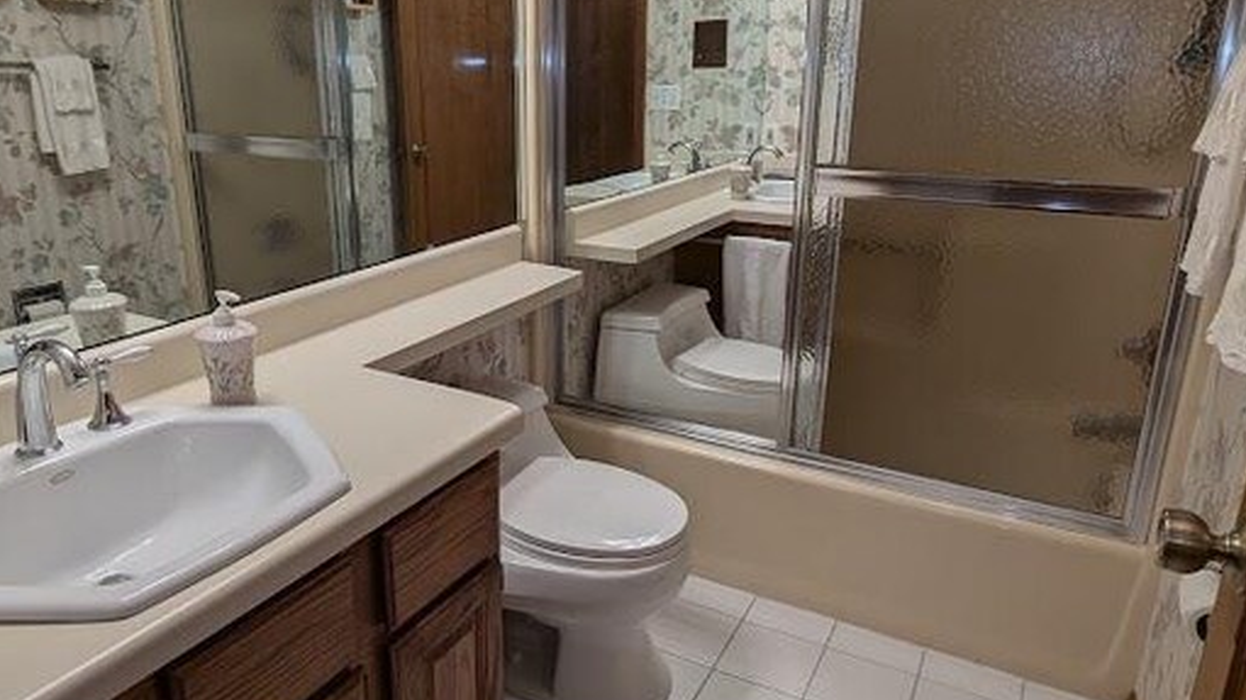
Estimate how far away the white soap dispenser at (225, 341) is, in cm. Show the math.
Edges: (224, 289), (223, 406)
Actual size ~ 17.7 cm
Apparent size = sqrt((224 - 223)**2 + (406 - 289)**2) = 117 px
Focal length ~ 860 px
Distance from the camera = focal length * actual size / apparent size = 860 * 17.7 / 117 = 130.1 cm
